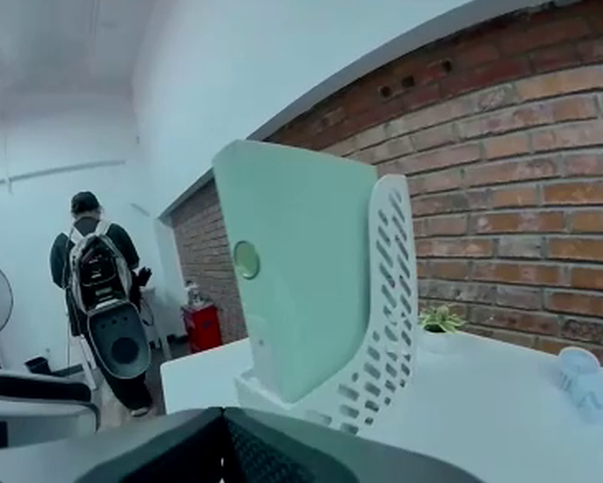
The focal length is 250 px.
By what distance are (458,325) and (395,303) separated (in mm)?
226

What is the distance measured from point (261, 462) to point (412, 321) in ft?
1.031

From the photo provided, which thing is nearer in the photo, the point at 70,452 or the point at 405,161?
the point at 70,452

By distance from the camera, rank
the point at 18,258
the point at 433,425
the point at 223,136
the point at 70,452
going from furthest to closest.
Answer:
1. the point at 18,258
2. the point at 223,136
3. the point at 433,425
4. the point at 70,452

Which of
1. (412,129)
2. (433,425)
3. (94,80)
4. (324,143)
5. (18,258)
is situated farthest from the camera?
(94,80)

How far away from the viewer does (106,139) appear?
201.9 cm

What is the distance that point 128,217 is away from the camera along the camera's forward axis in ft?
6.849

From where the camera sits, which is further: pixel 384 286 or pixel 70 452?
pixel 384 286

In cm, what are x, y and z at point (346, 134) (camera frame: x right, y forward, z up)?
(15.6, 85.0, 35.3)

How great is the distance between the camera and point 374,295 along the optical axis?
0.899ft

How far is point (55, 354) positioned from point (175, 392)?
2.359 m

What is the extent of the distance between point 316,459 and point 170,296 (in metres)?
2.557

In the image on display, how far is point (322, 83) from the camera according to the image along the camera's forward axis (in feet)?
2.376

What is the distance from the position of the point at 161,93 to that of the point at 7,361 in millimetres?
2777

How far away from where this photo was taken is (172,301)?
221.3 cm

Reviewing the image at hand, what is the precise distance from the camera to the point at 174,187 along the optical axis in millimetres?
1704

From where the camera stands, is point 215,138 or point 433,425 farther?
point 215,138

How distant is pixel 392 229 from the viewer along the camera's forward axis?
1.010 feet

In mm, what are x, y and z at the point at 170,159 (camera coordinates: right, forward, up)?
(-914, 1659, 637)

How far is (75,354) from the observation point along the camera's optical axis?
1535 mm

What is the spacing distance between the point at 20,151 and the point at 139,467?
120.53 inches

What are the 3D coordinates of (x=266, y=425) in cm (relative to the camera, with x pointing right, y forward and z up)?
(-1.0, 7.9, -7.0)

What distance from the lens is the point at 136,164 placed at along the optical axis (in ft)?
7.220
